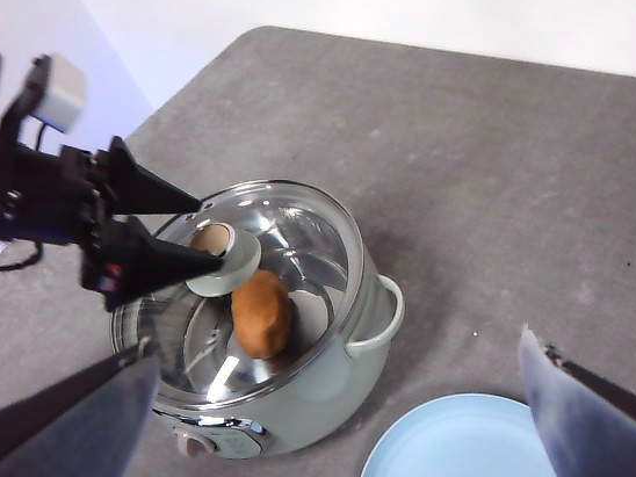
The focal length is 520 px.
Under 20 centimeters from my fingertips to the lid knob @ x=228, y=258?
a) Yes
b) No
b)
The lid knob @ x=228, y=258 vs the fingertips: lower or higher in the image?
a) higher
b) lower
a)
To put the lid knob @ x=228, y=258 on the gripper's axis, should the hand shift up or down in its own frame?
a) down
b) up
a)
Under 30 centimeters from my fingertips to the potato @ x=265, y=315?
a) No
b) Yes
a)
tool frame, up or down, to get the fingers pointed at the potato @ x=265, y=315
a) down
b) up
a)
